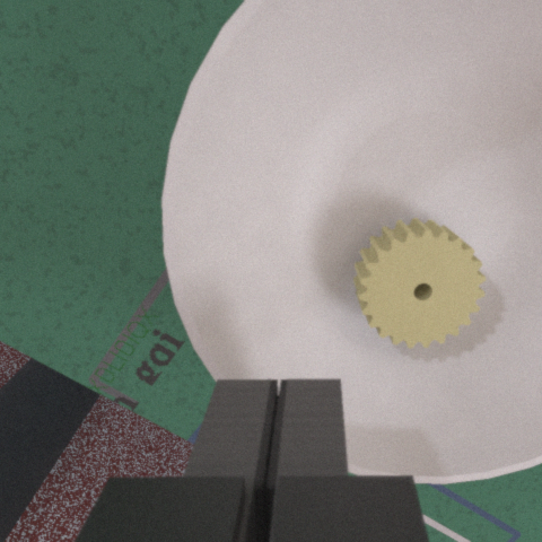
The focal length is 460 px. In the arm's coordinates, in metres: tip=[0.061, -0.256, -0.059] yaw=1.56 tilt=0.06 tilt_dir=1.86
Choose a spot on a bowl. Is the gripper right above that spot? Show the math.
Bowl: at (469, 154)
Spot straight below the gripper: (283, 350)
Offset right in the picture ≈ 0.065 m
Offset up in the picture ≈ 0.061 m
Picture right, in the arm's axes = (cos(yaw), sin(yaw)) = (cos(1.56), sin(1.56)) = (0.011, 1.000)
Picture up, in the arm's axes = (-sin(yaw), cos(yaw)) = (-1.000, 0.011)
Move = offset right × picture right + offset up × picture up = 0.065 × (0.011, 1.000) + 0.061 × (-1.000, 0.011) = (-0.060, 0.066) m
Goal = tip + move = (0.061, -0.256) + (-0.060, 0.066) = (0.001, -0.190) m
Distance to move = √((-0.060)² + 0.066²) = 0.089 m
Lined up (within 0.02 m)? 0.089 ≥ 0.02, so no
